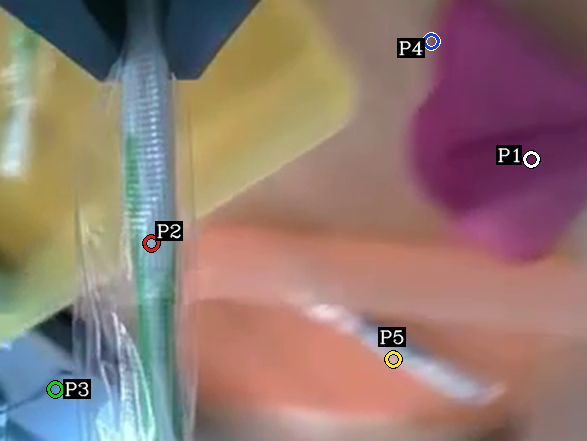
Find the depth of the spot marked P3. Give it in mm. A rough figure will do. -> 1852
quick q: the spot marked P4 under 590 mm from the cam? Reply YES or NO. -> YES
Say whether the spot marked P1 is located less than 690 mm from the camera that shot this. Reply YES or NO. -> YES
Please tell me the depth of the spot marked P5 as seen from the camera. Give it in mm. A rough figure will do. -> 455
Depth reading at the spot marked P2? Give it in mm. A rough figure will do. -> 85
